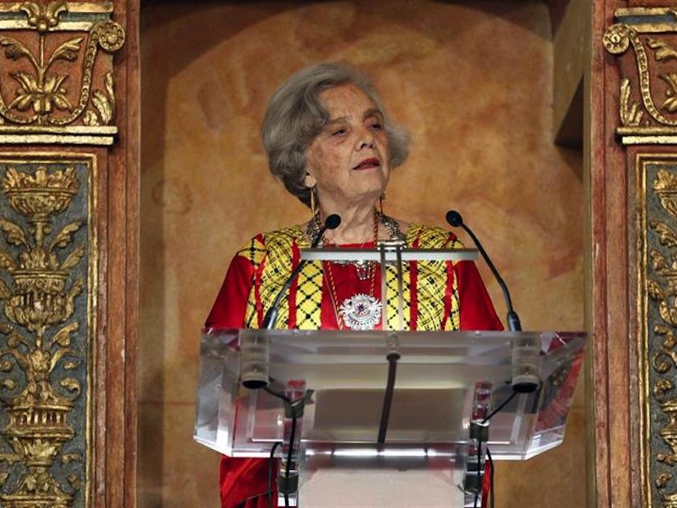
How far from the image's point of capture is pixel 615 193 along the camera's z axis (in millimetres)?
12118

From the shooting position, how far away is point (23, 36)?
40.4ft

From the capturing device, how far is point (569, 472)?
1409 centimetres

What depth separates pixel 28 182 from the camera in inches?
477

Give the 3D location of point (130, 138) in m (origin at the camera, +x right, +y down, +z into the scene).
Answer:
(-0.58, -0.32, 12.26)

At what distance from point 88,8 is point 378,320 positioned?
120cm

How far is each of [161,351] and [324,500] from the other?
12.9 ft

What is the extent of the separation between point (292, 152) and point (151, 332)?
1362 millimetres

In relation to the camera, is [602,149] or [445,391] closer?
[445,391]

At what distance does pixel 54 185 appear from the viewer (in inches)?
476

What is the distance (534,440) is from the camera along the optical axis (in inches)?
411

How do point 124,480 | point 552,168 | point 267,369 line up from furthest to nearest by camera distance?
point 552,168, point 124,480, point 267,369

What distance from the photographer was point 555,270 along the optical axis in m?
14.3

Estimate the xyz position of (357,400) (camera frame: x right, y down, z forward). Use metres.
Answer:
(0.04, 0.34, 10.14)

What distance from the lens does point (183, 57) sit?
47.4 feet

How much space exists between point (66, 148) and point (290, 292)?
88cm

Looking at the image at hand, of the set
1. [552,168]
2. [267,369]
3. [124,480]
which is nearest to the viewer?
[267,369]

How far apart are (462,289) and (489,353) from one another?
2584 mm

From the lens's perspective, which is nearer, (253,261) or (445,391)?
(445,391)

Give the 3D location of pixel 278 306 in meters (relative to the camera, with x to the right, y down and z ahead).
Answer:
(-0.17, 0.15, 12.43)

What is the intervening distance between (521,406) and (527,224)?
414 centimetres

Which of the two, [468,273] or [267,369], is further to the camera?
[468,273]

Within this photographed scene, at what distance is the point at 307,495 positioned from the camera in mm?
10324
